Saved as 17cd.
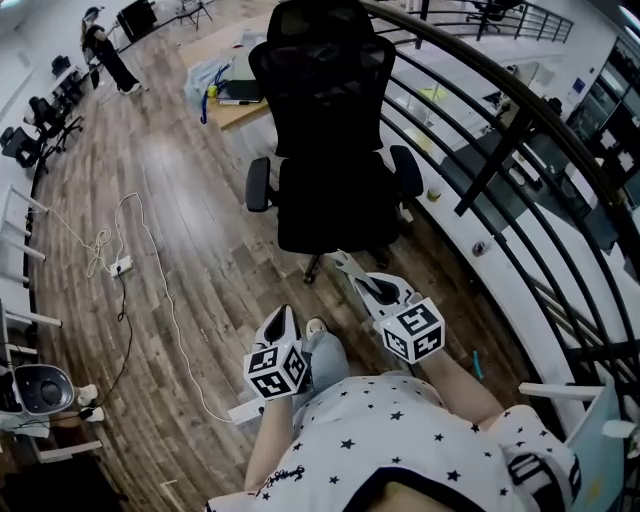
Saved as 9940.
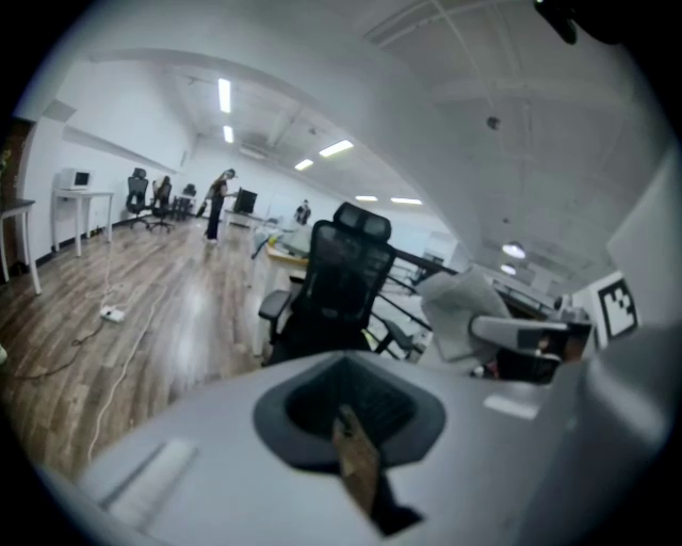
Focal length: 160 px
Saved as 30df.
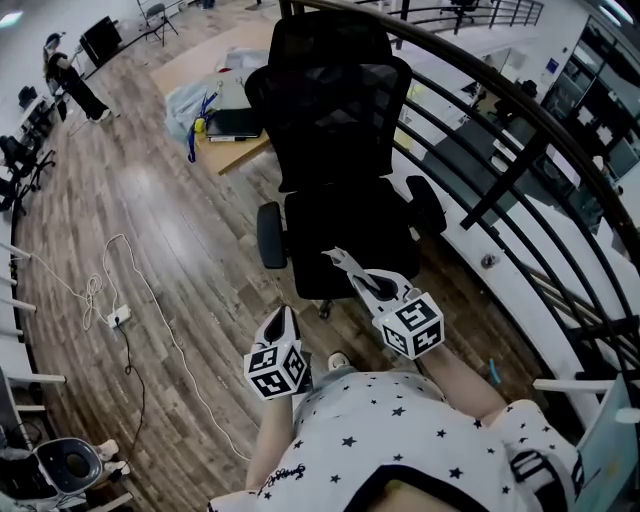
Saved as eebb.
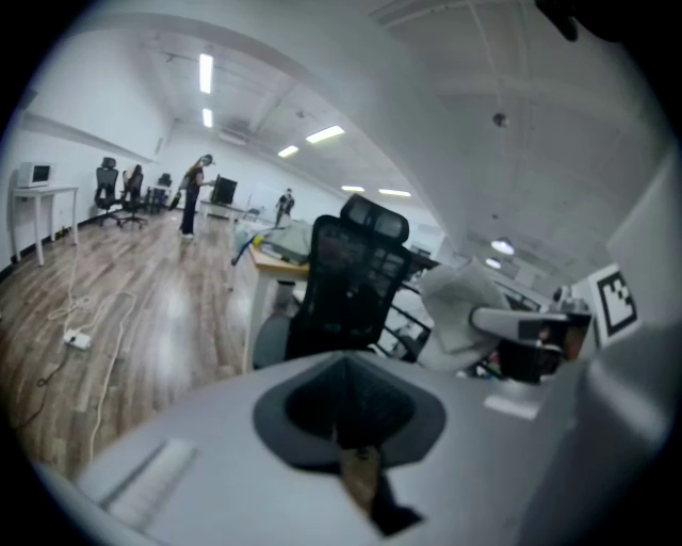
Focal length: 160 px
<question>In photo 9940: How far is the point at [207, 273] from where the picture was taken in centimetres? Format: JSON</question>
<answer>{"answer_cm": 170}</answer>
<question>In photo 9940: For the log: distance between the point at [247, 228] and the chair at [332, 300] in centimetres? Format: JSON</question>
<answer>{"answer_cm": 527}</answer>
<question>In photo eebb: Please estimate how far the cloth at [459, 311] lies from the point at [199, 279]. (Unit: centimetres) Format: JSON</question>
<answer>{"answer_cm": 214}</answer>
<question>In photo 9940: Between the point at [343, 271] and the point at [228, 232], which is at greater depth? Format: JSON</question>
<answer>{"answer": "point at [228, 232]"}</answer>
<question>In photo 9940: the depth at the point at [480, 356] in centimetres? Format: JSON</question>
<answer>{"answer_cm": 14}</answer>
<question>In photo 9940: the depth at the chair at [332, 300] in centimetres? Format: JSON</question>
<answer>{"answer_cm": 90}</answer>
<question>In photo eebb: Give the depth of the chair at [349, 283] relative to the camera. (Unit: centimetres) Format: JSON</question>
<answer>{"answer_cm": 72}</answer>
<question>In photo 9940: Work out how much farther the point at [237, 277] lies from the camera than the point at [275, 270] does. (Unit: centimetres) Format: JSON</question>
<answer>{"answer_cm": 110}</answer>
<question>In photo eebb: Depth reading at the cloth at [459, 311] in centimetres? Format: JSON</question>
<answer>{"answer_cm": 16}</answer>
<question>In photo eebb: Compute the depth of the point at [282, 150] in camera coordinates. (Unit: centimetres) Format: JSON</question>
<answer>{"answer_cm": 435}</answer>
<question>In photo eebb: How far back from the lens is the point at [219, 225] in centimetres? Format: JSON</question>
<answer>{"answer_cm": 388}</answer>
